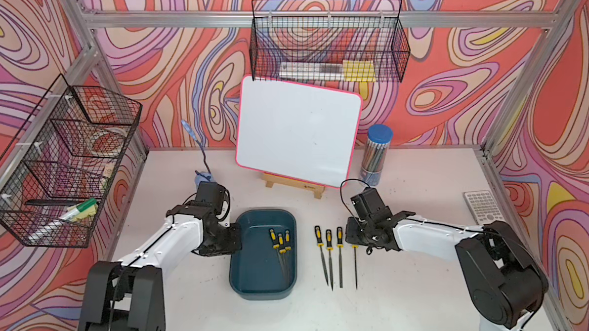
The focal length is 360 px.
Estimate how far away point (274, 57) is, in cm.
101.8
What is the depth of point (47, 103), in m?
0.793
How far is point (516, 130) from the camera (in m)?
1.120
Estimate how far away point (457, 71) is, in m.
1.045
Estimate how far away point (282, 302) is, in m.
0.889
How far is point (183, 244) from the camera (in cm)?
59.7
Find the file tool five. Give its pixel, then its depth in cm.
(286, 233), 100.1 cm
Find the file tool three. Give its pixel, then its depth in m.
(339, 230), 1.012 m
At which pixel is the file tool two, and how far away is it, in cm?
(329, 237), 99.9 cm
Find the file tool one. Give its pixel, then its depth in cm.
(320, 244), 99.0 cm
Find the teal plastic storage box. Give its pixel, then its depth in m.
(258, 271), 0.922 m
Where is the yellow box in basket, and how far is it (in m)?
(366, 68), 0.920 m
